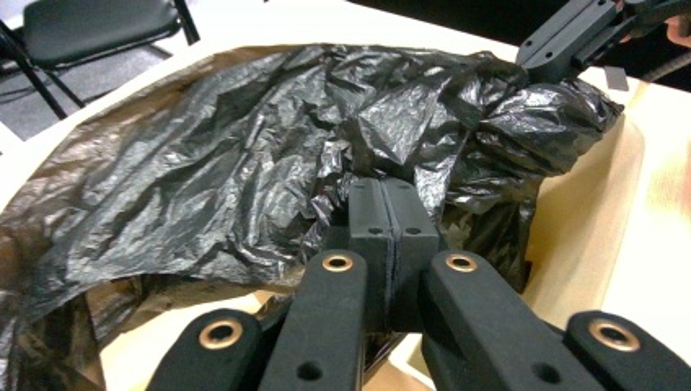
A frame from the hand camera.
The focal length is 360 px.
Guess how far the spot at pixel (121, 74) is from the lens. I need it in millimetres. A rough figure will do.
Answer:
About 1536 mm
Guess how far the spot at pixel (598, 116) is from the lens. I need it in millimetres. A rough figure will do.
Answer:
About 141 mm
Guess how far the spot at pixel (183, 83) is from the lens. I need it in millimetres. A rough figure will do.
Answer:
About 139 mm
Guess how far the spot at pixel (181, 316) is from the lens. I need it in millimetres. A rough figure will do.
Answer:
About 255 mm
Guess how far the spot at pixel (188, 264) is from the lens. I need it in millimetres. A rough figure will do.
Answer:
About 100 mm
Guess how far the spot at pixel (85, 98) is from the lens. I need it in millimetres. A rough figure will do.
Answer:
About 1426 mm
